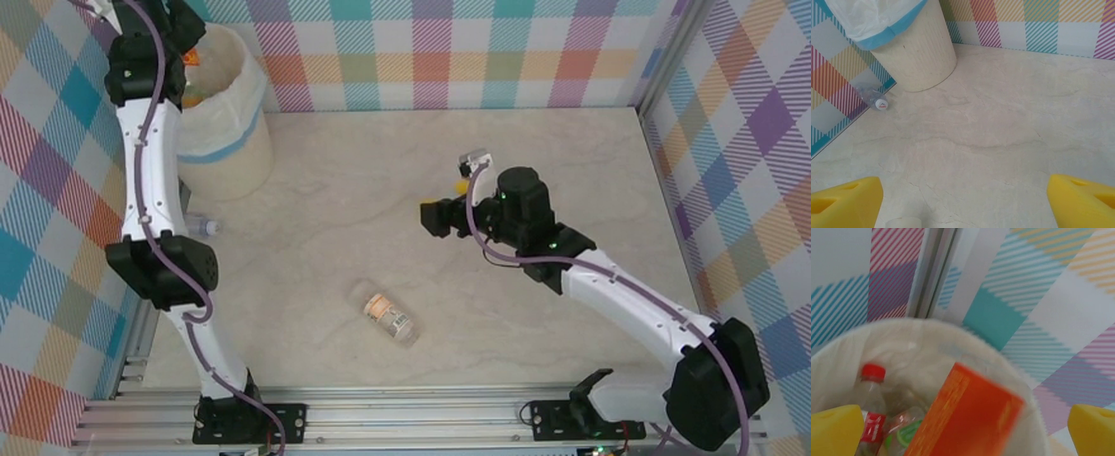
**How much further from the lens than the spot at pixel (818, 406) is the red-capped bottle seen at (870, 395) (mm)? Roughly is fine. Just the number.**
36

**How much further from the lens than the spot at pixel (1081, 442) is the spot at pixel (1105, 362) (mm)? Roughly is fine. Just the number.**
192

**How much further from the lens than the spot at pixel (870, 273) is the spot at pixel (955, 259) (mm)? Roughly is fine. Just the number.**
72

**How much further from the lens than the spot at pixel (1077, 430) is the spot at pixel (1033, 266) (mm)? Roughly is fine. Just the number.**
180

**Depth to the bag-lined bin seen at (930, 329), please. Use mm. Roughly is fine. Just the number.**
288

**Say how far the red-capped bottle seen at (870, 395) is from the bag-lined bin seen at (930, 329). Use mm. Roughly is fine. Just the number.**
116

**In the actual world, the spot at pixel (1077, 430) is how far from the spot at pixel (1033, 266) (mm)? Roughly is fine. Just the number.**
230

